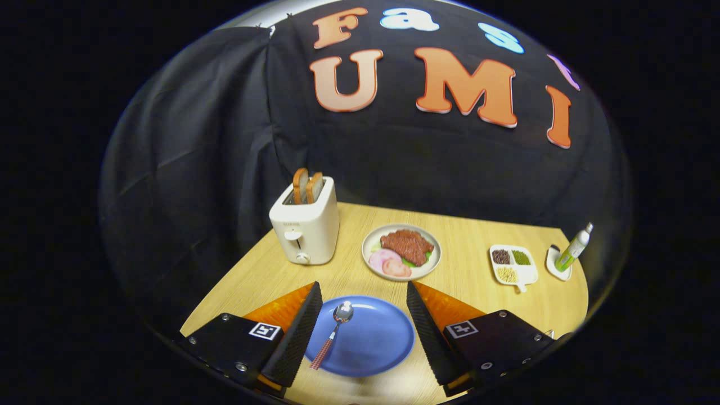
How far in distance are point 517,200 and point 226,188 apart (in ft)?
3.869

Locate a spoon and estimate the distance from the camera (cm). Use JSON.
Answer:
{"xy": [333, 332], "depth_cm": 25.3}

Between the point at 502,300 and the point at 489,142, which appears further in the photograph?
the point at 489,142

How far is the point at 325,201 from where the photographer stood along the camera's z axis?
0.395 m

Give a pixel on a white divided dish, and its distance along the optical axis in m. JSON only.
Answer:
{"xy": [512, 265], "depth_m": 0.350}

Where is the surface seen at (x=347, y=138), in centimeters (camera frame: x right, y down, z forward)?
(-6.8, -30.8, 64.6)

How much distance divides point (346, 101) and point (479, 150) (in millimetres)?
496

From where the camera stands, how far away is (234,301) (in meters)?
0.282

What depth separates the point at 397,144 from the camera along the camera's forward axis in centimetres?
59.2

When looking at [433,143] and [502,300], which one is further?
[433,143]

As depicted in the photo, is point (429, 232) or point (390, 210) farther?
point (390, 210)

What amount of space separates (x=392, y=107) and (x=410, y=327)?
2.211 feet

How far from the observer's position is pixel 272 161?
0.732 m

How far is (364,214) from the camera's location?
26.03 inches

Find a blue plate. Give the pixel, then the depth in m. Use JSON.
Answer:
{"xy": [374, 343], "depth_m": 0.235}

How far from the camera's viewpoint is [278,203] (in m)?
0.377

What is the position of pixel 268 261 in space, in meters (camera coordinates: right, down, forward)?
(-0.254, 0.155, 0.420)

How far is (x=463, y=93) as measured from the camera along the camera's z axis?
0.395 metres

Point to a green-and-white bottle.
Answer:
[572,248]

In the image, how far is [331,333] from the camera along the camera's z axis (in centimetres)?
25.1

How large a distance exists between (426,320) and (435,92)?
2.060ft

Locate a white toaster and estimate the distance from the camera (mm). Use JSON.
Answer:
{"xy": [304, 228], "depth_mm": 349}
